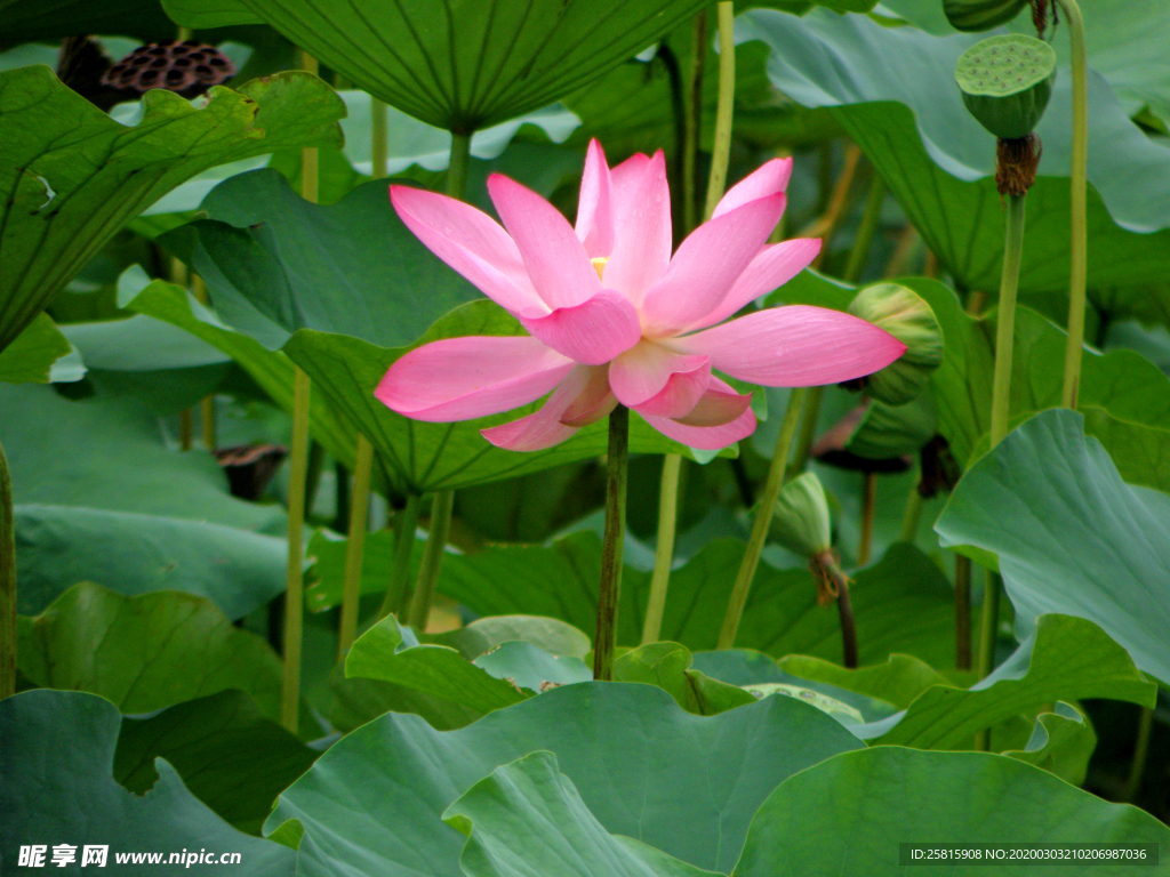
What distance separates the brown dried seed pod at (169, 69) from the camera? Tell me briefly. 0.936 meters from the camera.
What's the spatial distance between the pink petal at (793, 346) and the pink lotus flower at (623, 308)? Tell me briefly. Close to 0.075 meters.
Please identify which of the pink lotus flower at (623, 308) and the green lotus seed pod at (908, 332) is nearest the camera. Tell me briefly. The closer one is the pink lotus flower.
